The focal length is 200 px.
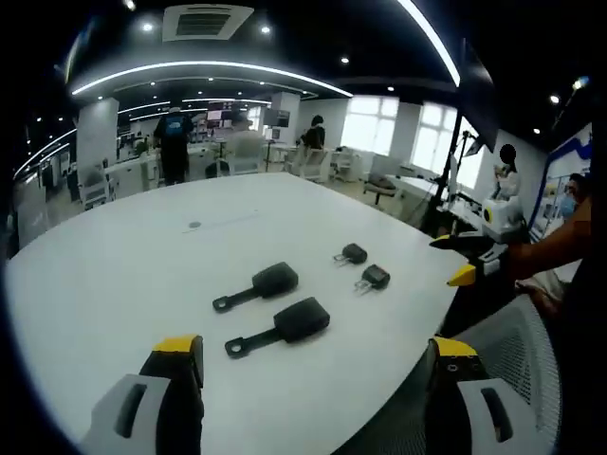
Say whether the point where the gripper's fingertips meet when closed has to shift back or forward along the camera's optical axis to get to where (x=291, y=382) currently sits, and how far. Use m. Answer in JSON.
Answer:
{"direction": "forward", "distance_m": 0.070}

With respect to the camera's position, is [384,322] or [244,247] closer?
[384,322]

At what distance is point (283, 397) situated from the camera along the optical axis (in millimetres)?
167

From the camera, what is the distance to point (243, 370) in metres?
0.188

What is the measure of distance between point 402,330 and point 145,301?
1.361 ft

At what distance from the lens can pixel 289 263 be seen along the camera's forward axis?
0.386m

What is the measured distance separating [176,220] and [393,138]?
15.005ft

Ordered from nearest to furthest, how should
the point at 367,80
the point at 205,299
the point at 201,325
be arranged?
the point at 201,325
the point at 205,299
the point at 367,80

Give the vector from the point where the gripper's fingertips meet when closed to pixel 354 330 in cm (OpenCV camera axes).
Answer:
(5.7, 6.8, 14.8)

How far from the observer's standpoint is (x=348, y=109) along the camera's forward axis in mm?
4431

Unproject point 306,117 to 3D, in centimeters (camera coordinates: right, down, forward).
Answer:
(-16.8, -386.8, 531.2)

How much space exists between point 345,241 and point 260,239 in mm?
208

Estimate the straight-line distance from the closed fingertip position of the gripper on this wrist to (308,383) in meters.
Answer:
0.124

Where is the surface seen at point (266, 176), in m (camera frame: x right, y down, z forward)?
(-0.251, -0.363, 1.048)

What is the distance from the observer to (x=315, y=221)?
0.578 m

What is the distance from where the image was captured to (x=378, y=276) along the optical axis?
358 mm

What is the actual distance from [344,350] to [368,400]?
0.078 meters

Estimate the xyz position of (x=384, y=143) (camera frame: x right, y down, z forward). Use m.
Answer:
(1.681, -2.298, 4.040)

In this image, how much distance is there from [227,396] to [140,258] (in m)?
0.353

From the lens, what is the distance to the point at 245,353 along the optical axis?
0.209 m

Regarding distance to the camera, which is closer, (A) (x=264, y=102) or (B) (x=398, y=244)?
(B) (x=398, y=244)

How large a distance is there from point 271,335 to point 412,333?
210 mm

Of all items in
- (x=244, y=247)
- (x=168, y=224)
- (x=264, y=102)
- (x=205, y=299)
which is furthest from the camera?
(x=264, y=102)

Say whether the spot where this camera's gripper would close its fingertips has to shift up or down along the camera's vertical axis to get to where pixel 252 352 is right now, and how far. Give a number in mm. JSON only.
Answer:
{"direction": "down", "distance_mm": 77}

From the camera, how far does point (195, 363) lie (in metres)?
0.071

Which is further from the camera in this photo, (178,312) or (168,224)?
(168,224)

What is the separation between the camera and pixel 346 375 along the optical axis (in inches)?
7.83
